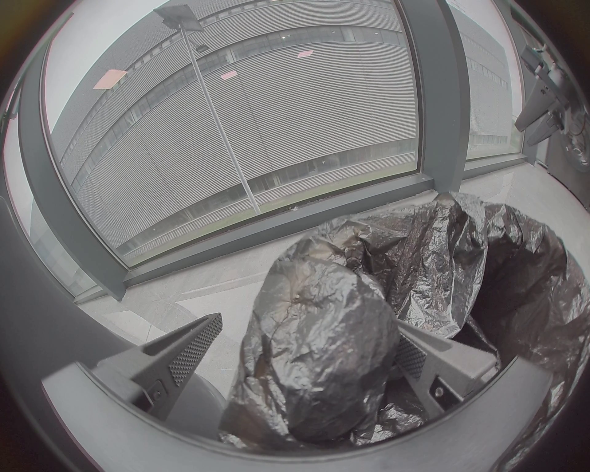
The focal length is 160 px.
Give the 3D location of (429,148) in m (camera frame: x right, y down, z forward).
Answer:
(0.463, -0.306, 0.403)

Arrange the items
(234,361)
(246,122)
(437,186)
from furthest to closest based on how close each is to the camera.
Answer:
(437,186), (246,122), (234,361)

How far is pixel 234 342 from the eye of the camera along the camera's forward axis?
28.1cm

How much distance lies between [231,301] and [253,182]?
336 millimetres

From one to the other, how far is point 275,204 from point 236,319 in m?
0.353

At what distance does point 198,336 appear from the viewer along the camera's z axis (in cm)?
6.4

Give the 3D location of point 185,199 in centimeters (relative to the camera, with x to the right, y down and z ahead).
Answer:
(-35.1, -12.1, 44.6)

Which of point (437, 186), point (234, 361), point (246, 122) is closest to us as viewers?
point (234, 361)

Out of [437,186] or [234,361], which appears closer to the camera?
[234,361]

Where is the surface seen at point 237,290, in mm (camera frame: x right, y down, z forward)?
(-148, 137, 386)

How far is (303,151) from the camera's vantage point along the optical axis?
1.387 feet

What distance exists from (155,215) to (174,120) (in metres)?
0.328

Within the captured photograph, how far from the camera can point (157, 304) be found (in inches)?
16.27

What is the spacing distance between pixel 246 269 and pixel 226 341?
199 millimetres

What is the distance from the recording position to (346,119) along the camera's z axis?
377 millimetres

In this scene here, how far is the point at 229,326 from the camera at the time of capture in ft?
1.026

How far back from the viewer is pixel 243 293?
372mm

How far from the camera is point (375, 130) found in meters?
0.402

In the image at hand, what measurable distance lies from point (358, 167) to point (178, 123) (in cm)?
55.0

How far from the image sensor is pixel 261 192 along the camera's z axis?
480 mm

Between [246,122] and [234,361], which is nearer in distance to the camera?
[234,361]

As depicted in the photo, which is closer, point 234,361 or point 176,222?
point 234,361

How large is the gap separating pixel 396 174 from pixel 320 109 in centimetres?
35.0
